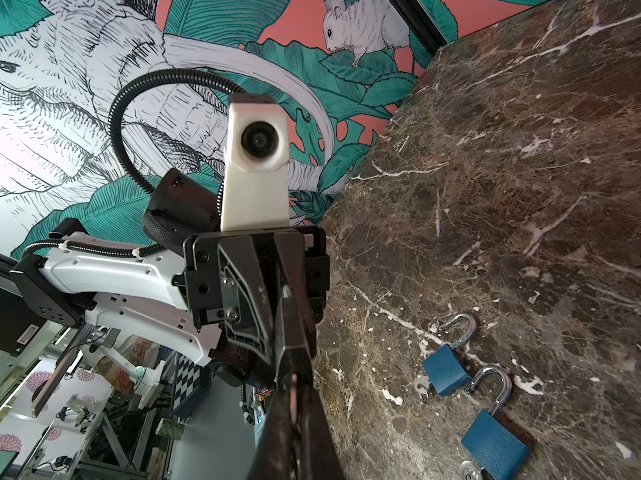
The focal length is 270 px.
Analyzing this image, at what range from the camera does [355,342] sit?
0.414 m

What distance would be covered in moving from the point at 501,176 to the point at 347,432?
1.199 feet

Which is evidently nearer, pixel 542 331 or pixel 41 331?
pixel 542 331

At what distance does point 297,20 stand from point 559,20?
1.540 feet

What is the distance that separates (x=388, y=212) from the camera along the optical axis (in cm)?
51.7

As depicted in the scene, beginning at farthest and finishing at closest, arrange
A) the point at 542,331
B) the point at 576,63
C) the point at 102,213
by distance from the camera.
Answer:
the point at 102,213
the point at 576,63
the point at 542,331

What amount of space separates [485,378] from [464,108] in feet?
1.373

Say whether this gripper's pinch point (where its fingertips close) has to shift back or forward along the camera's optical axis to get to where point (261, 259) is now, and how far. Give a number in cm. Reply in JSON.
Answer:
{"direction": "forward", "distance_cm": 8.2}

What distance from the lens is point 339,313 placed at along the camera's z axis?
0.478 metres

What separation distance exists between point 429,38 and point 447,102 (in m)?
0.267

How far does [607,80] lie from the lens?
33.6 cm

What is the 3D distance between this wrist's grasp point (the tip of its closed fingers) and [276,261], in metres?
0.087

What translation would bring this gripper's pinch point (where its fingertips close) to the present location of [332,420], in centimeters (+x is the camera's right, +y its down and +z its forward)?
(2.5, 18.2, 27.9)

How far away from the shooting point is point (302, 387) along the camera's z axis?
8.4 cm

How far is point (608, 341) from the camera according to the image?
0.734 feet

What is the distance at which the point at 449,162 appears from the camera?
0.461 metres

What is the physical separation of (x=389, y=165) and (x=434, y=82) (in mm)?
199

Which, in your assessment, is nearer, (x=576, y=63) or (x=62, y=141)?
(x=576, y=63)

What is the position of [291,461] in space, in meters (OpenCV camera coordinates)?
(-0.008, 0.051, 0.064)

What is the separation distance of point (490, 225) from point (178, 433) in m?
0.884

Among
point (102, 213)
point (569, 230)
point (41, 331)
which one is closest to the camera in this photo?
point (569, 230)

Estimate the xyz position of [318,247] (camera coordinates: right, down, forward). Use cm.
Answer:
(-0.3, 0.6, 20.4)

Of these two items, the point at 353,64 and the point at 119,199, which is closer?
the point at 119,199

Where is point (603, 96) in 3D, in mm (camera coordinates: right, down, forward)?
(299, -144, 329)

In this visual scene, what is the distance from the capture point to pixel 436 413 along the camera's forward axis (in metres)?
0.282

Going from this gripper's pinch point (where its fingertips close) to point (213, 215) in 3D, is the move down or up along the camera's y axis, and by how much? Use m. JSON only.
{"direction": "up", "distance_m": 0.074}

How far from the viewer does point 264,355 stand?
0.122 meters
